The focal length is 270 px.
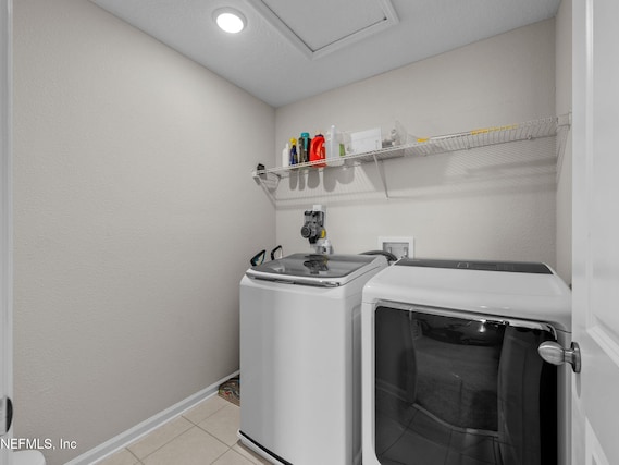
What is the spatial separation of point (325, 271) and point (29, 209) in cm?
147

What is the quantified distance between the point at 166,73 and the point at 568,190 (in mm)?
2426

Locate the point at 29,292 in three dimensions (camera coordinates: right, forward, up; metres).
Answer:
(-1.33, 1.24, -0.28)

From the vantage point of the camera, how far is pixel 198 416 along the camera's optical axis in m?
1.84

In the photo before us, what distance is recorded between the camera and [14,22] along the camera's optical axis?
120 centimetres

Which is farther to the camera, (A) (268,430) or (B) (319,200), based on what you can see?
(B) (319,200)

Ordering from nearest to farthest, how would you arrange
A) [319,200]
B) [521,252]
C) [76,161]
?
[76,161], [521,252], [319,200]

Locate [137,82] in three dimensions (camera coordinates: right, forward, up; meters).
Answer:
(-1.08, 1.66, 0.94)

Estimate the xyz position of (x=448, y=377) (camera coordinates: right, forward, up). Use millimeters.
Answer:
(529, 1030, -551)

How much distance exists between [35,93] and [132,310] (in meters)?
1.23

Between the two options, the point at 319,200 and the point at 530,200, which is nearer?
the point at 530,200

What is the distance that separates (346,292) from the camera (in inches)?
50.5

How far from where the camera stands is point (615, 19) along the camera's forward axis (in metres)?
0.46

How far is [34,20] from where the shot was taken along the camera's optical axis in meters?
1.25

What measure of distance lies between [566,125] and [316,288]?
152cm

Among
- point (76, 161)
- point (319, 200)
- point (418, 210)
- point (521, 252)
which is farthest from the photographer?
point (319, 200)

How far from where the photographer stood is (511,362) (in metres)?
0.93

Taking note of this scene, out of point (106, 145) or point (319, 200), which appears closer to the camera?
point (106, 145)

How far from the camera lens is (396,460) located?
1154 millimetres

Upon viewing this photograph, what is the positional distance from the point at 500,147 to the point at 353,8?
1226 millimetres

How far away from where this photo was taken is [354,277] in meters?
1.37

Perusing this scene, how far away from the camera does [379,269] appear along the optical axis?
1666mm

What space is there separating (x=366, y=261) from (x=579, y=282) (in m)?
1.02
